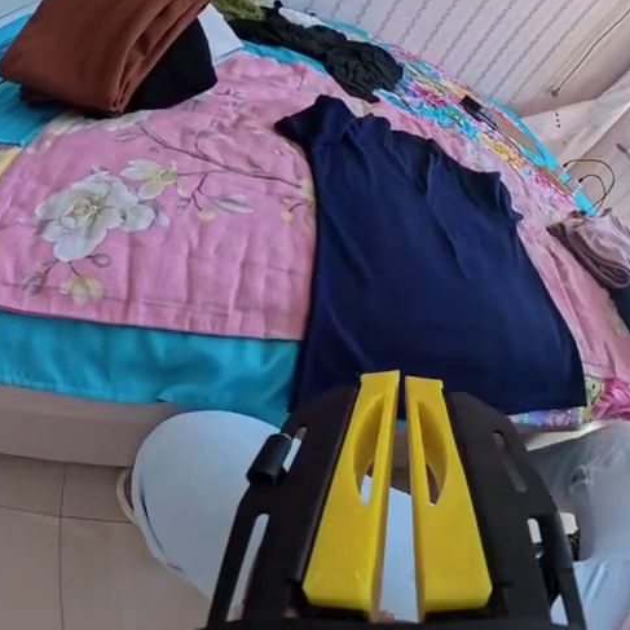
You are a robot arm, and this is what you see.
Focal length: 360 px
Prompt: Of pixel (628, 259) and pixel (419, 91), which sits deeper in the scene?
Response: pixel (419, 91)

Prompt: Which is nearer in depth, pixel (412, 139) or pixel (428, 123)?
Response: pixel (412, 139)

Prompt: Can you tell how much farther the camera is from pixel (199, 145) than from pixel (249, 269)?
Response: about 9.3 centimeters

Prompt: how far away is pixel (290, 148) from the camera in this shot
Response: about 56.2 centimeters

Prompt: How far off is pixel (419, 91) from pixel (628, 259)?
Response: about 95.3 centimeters

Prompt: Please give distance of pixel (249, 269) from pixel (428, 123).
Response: about 88.5 centimeters

